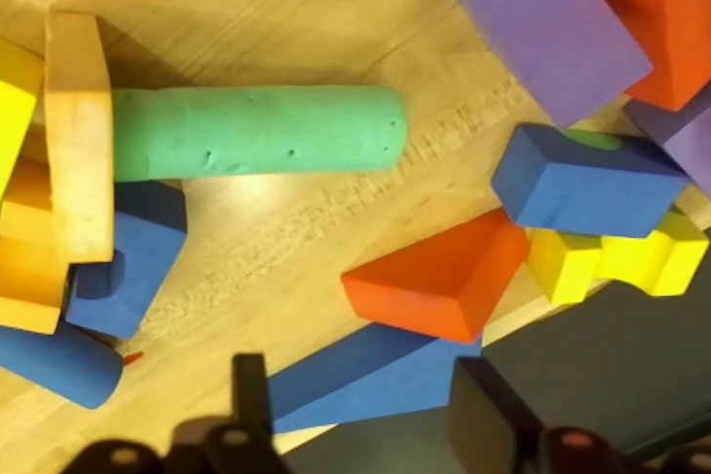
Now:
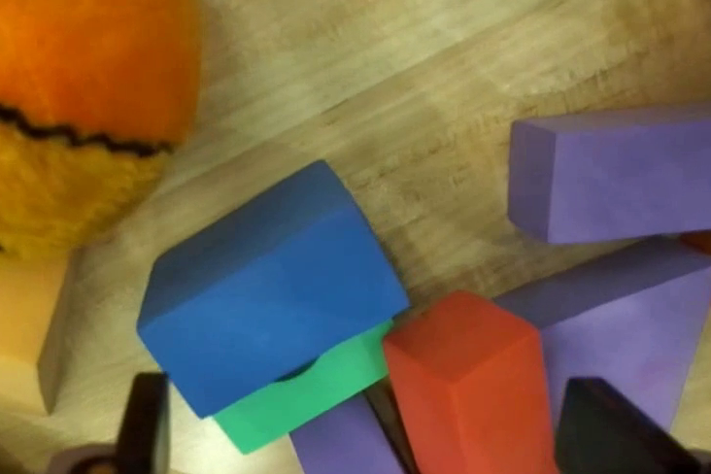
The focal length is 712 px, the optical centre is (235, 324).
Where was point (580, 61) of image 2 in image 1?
out of view
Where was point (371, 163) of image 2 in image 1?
out of view
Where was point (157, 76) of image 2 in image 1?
out of view
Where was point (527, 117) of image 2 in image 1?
out of view
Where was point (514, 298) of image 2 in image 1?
out of view
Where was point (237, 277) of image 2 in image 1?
out of view
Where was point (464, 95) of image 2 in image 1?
out of view
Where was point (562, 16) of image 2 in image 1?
out of view
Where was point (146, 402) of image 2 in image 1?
on the gripper
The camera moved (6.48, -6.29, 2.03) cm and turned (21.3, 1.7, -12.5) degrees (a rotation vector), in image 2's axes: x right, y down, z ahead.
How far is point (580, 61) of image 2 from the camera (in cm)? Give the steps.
Same point in image 1: out of view, so can't triangulate
Depth by eye ≈ 25.1 cm
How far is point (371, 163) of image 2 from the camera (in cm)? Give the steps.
Same point in image 1: out of view, so can't triangulate
Depth by eye ≈ 26.4 cm
